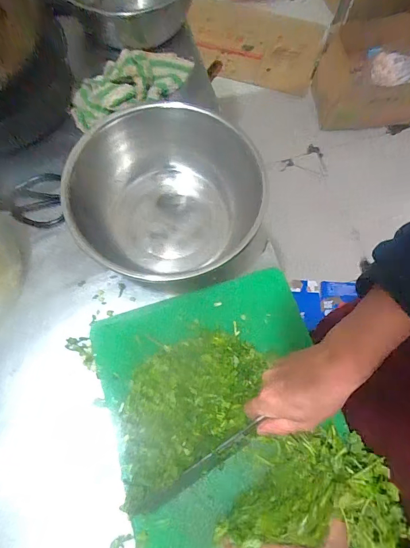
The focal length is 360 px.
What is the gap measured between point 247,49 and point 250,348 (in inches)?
67.78

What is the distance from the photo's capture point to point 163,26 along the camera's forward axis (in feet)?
2.263

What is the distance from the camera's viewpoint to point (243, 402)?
46.8 cm

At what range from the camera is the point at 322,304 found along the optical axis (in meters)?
1.423

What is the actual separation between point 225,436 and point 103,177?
442 millimetres

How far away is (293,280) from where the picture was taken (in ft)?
4.858

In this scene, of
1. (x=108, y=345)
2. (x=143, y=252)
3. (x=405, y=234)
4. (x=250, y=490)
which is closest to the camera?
(x=405, y=234)

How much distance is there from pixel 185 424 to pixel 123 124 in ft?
1.539

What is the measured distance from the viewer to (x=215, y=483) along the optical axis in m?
0.500

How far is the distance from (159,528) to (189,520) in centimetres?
4.1

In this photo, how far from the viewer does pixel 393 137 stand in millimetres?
1612

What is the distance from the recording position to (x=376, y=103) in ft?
5.120

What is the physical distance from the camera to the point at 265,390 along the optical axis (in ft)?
1.373

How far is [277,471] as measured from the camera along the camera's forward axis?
46.5 centimetres

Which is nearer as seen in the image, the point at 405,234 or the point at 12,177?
the point at 405,234

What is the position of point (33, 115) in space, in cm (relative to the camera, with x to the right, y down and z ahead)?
(-31.7, -29.1, 66.6)

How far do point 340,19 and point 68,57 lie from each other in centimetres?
129.6

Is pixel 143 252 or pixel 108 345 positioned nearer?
pixel 108 345

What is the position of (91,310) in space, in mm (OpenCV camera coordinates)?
(-186, 60, 595)

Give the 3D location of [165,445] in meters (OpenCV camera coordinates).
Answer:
(-0.052, 0.225, 0.476)

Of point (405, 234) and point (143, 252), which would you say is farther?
point (143, 252)

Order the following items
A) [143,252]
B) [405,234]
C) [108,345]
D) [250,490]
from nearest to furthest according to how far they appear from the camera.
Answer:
[405,234] < [250,490] < [108,345] < [143,252]

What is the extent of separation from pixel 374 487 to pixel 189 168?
1.827 ft
